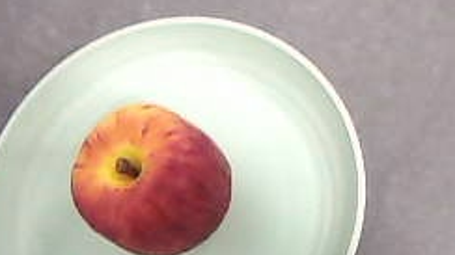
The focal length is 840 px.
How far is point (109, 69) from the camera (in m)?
0.469
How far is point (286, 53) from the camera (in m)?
0.459
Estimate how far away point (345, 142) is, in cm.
44.6
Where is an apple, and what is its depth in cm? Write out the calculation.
Pixel: (151, 179)
Edge pixels: (84, 140), (218, 224)
Span in the image = sqrt((218 - 84)^2 + (224 - 140)^2) = 158 px
Real span ≈ 7.7 cm
Depth = focal length * real span / span in the image = 840 * 7.7 / 158 = 40.9 cm
